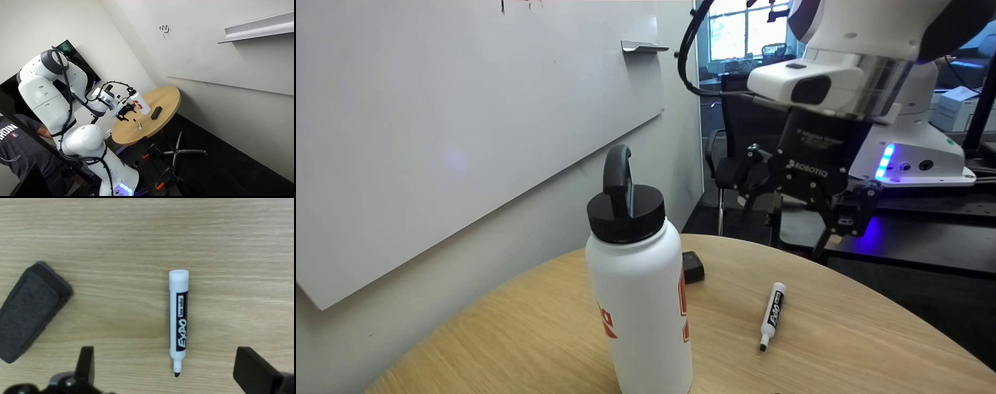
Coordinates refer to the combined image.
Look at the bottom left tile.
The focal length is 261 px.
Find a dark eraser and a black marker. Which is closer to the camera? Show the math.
Dark eraser: at (27, 312), depth ≈ 28.1 cm
Black marker: at (178, 315), depth ≈ 25.2 cm
Comparison: 25.2 < 28.1
Closer: black marker
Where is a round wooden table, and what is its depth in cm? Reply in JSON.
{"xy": [112, 237], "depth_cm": 25.6}
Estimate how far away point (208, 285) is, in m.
0.25
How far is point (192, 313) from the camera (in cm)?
26.8
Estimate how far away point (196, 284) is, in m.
0.26
